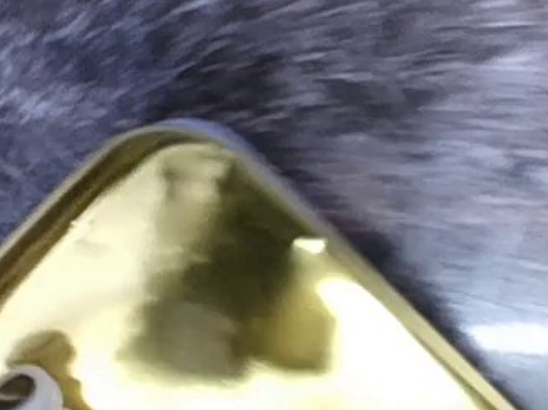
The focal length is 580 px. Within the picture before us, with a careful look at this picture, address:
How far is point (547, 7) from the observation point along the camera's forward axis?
93 millimetres

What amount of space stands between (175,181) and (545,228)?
0.073 m

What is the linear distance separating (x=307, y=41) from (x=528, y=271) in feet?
0.211

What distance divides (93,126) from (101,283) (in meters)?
0.029

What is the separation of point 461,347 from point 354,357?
2.4 cm

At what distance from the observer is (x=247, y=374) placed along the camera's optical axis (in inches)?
4.44

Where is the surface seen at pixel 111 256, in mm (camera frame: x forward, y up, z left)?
(103, -10, 30)

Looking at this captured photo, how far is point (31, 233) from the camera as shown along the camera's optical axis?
9.2 cm

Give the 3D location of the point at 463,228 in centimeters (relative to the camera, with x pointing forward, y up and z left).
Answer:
(10.7, -0.5, -3.6)

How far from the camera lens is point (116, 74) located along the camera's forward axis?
96 mm

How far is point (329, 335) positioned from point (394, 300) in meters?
0.014

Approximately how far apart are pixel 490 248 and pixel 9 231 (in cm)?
9.4

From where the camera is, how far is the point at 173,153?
97 mm

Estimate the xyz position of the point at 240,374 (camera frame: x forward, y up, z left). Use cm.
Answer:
(11.3, -3.4, 0.7)

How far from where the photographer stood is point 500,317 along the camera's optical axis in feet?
0.371

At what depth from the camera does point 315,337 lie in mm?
110

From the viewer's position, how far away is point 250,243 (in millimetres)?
103

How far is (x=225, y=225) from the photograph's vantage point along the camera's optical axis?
102mm
